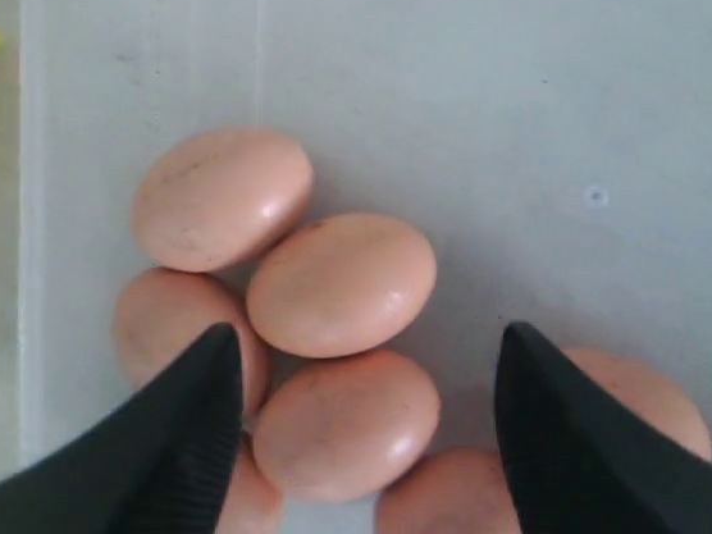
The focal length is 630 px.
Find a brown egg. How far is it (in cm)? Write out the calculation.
Location: (351, 421)
Opposite edges: (255, 446), (439, 409)
Size in the image = √((439 − 255)² + (446 − 409)²) = 188 px
Real size ≈ 5.1 cm
Depth = focal length × real size / size in the image = 630 × 5.1 / 188 = 17.1 cm
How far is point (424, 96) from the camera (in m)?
0.211
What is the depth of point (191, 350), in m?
0.104
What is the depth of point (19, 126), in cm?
23.9
